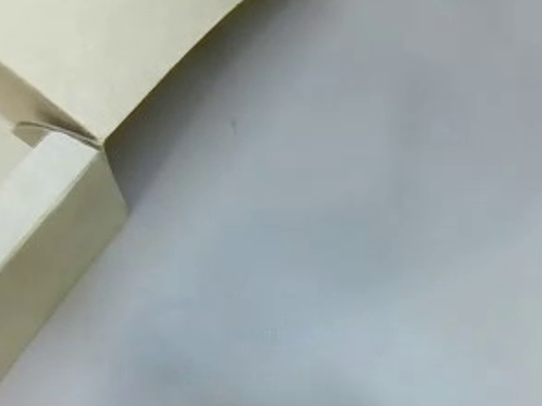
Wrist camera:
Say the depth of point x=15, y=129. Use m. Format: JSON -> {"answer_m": 0.266}
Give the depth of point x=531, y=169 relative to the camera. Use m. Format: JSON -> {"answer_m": 0.294}
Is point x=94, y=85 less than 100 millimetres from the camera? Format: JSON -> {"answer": false}
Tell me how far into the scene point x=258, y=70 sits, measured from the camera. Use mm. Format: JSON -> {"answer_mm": 292}
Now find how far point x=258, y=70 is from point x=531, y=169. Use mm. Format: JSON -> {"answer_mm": 134}
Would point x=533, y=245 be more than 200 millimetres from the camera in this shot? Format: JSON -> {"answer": true}
